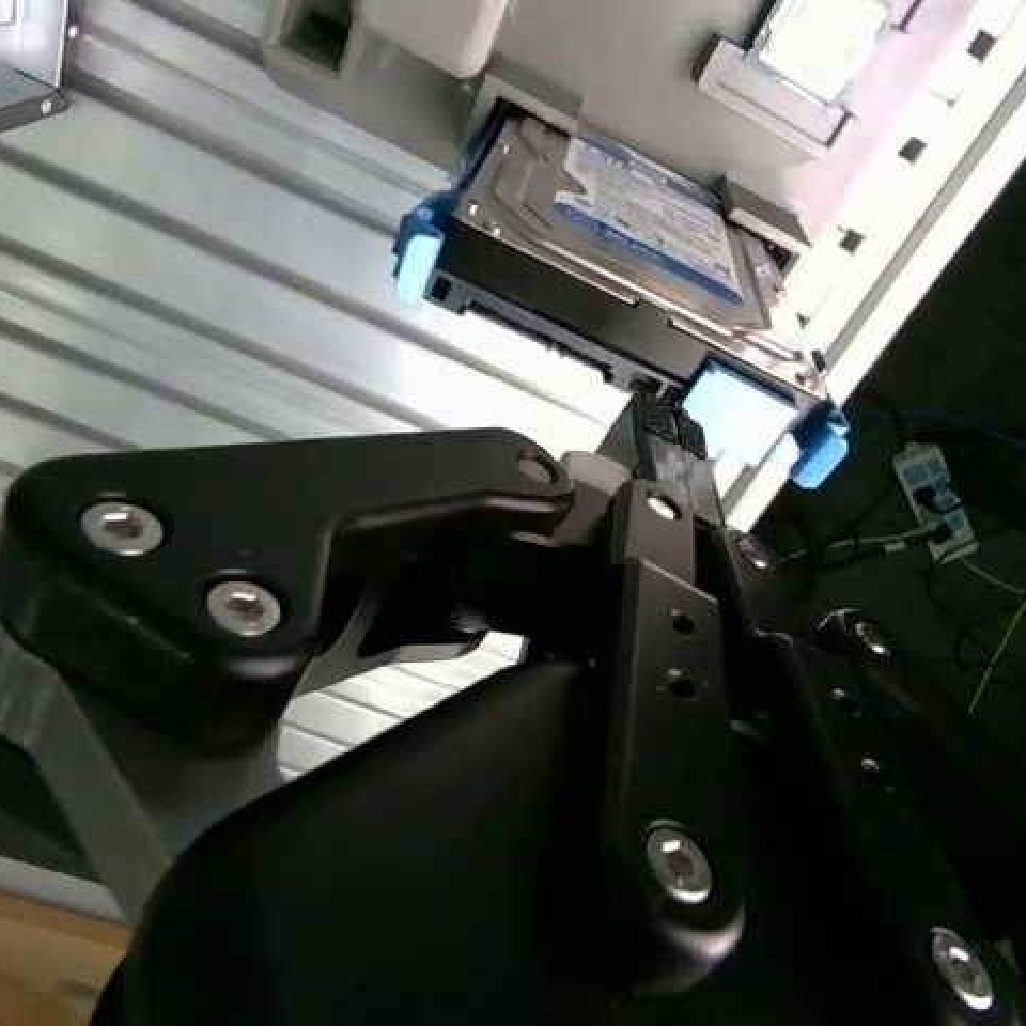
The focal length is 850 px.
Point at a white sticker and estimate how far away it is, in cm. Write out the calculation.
Location: (635, 204)
Edges: (565, 167), (731, 255)
Apparent size = √((731 - 565)² + (255 - 167)²) = 188 px
Real size ≈ 5.8 cm
Depth = focal length · real size / apparent size = 850 · 5.8 / 188 = 26.2 cm
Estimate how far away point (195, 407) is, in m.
0.394
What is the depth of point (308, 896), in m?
0.057
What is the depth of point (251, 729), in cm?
7.2
